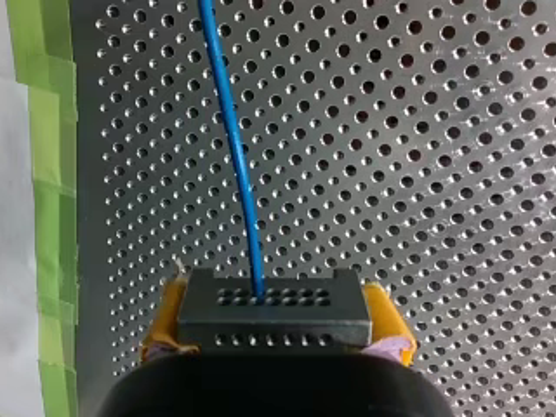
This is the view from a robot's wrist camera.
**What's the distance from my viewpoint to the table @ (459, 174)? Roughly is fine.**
36 centimeters

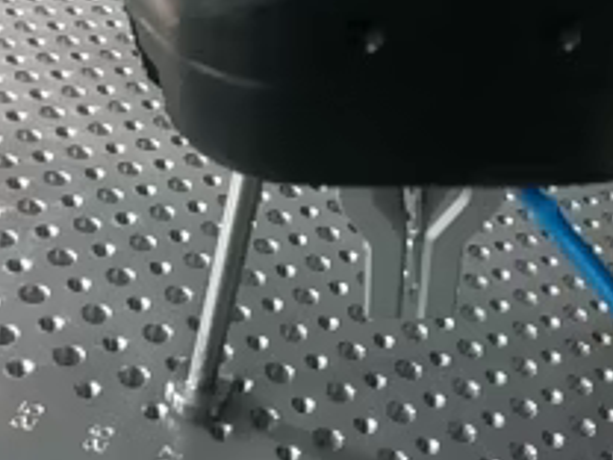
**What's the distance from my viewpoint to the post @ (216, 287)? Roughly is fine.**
24 centimeters

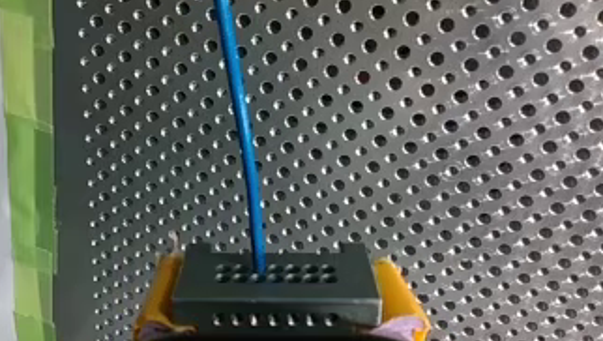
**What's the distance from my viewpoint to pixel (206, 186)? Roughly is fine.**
42 centimeters

